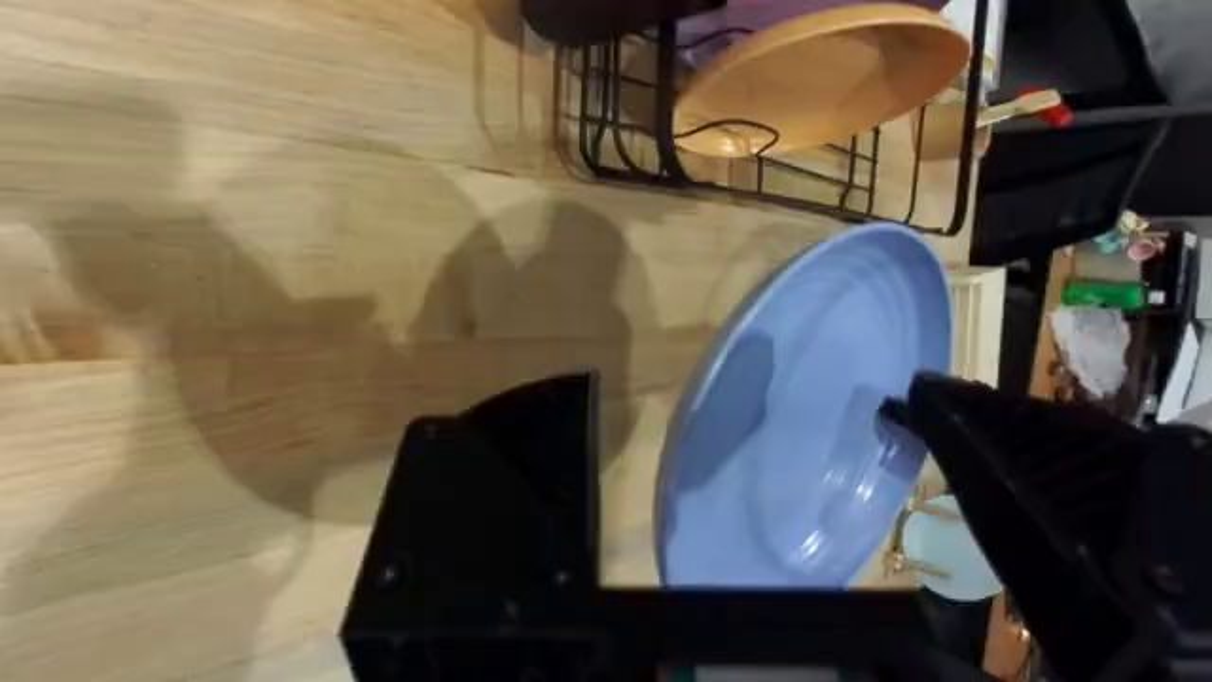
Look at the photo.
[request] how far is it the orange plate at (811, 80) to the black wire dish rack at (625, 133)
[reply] About 4.8 inches.
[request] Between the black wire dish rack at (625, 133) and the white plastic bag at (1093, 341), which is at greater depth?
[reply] The white plastic bag.
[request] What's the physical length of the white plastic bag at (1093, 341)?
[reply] About 9.2 inches.
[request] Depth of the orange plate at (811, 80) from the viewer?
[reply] About 17.2 inches.
